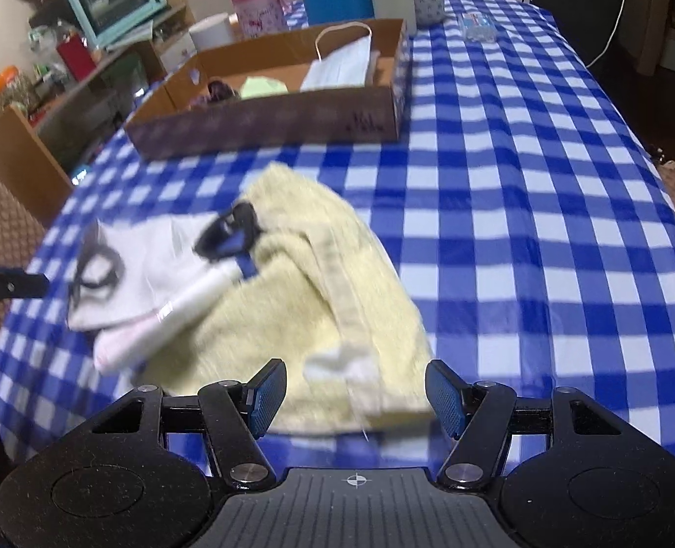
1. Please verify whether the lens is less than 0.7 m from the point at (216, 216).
Yes.
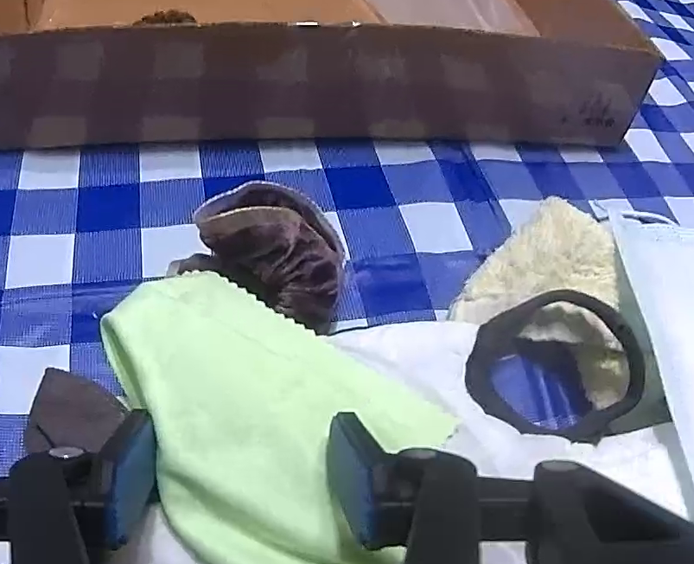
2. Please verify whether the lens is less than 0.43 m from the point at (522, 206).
Yes.
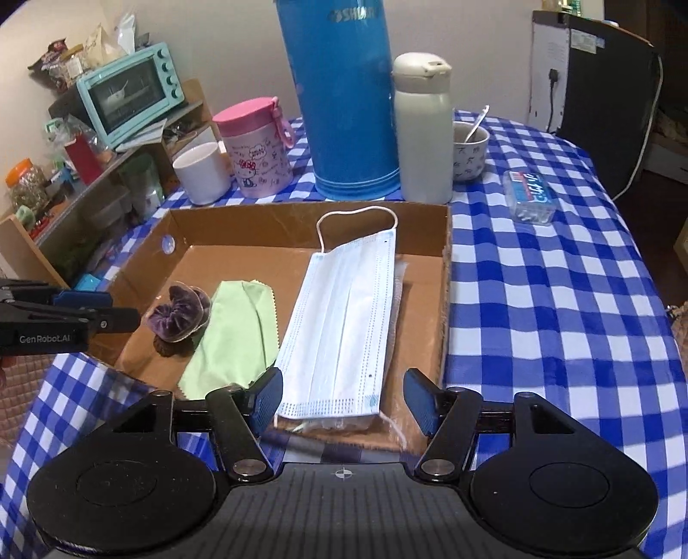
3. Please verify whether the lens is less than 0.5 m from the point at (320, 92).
Yes.
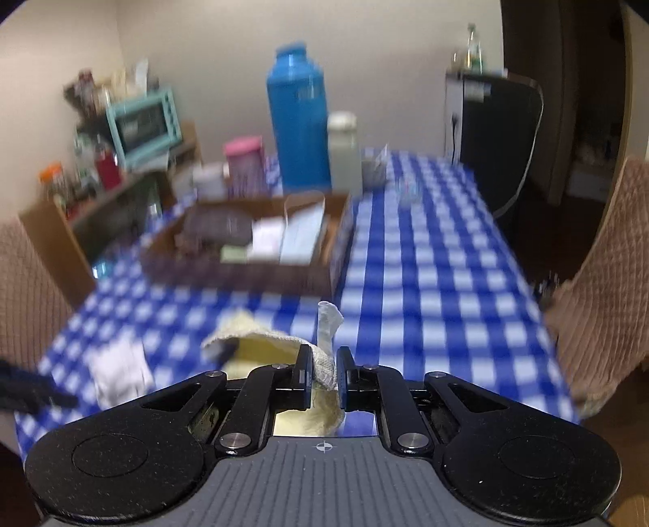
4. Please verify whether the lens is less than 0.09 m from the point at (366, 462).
Yes.
